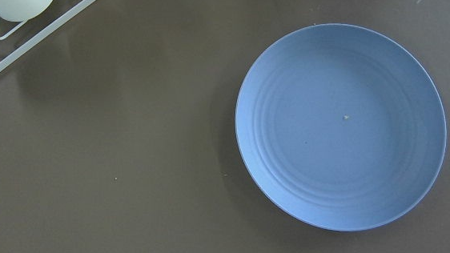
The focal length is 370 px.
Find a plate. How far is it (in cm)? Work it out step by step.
Position in the image: (341, 130)
Edge pixels: (265, 51), (416, 202)
Apparent size = sqrt((416 - 265)^2 + (202 - 51)^2) = 214 px
Real size: about 22.4 cm
Depth = focal length * real size / apparent size = 370 * 22.4 / 214 = 38.7 cm
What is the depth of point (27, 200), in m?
0.419
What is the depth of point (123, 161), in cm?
42.6
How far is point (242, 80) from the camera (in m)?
0.444
